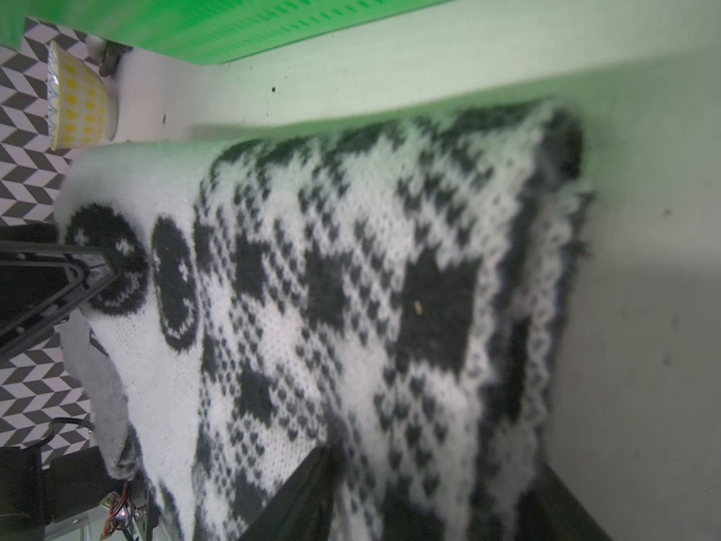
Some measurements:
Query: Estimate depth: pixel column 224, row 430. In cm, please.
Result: 13.1 centimetres
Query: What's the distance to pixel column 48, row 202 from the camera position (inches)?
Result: 20.9 inches
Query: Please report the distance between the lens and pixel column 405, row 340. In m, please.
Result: 0.070 metres
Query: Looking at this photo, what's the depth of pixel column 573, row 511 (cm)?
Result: 5.8 centimetres
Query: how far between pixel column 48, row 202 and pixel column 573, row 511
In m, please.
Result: 0.729 metres
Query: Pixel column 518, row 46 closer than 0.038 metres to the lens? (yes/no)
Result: no
